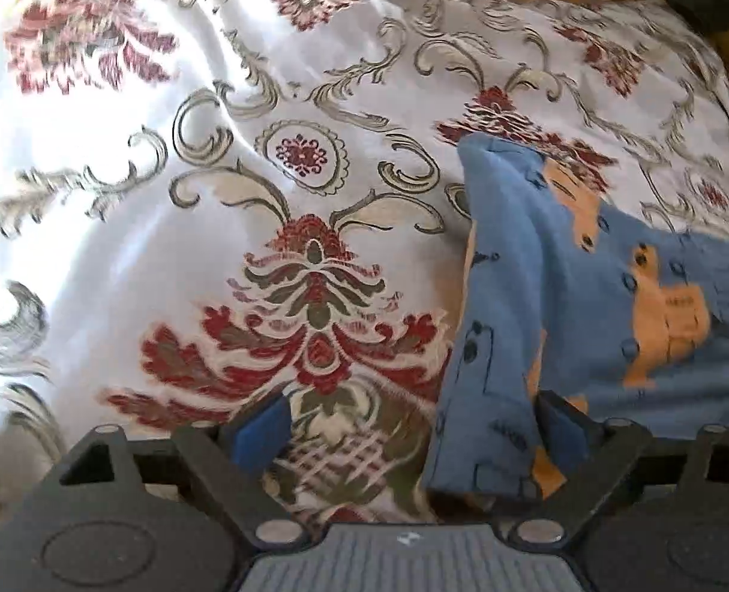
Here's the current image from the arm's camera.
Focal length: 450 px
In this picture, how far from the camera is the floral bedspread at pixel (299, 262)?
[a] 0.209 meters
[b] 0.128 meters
[a]
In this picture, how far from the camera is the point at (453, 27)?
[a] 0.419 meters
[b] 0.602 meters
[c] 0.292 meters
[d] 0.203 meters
[a]
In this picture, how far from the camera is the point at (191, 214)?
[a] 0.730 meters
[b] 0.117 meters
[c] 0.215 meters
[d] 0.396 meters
[c]
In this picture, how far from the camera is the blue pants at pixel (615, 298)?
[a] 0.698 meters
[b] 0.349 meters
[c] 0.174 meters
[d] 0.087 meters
[c]
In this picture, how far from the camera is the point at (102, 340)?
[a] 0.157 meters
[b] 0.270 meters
[a]
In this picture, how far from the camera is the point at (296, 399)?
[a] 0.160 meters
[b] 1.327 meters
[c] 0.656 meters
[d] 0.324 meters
[a]
